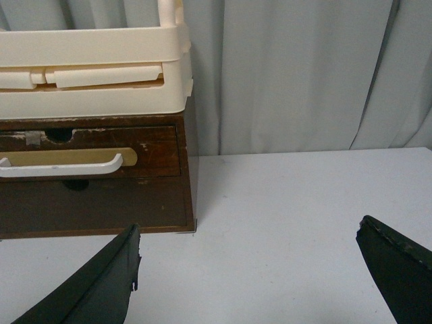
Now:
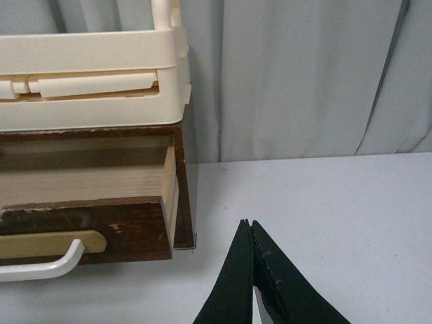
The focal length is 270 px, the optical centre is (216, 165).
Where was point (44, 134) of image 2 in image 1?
[59, 122]
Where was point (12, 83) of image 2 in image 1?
[30, 74]
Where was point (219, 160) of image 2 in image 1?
[219, 154]
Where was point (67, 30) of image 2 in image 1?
[76, 27]
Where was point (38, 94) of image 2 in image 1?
[54, 84]
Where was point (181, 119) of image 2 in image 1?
[183, 109]
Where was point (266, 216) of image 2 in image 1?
[264, 204]
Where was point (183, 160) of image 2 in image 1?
[185, 148]
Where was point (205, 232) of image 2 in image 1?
[205, 218]
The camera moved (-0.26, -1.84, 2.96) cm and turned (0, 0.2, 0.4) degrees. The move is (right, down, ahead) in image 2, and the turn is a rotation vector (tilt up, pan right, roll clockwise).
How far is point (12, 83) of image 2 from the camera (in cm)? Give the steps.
Same point in image 1: (30, 74)
Lens distortion: small
Without the rotation = (30, 74) rotated by (0, -0.2, -0.4) degrees = (28, 75)
Parallax in x = 28 - 12 = 16 px
Pixels from centre = 28 - 216 = -188 px
Depth = (focal length * move right - pixels from centre * move ahead) / parallax = (270 * (-0.26) - (-188) * 2.96) / 16 = (-70.2 - (-556.48)) / 16 = 486.28 / 16 = 30.4 cm
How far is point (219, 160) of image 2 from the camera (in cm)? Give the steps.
Same point in image 1: (219, 154)
Lens distortion: small
Without the rotation = (219, 154) rotated by (0, -0.2, -0.4) degrees = (218, 154)
Parallax in y = 154 - 160 = -6 px, too small to triangulate
Depth by eye ≈ 67.7 cm
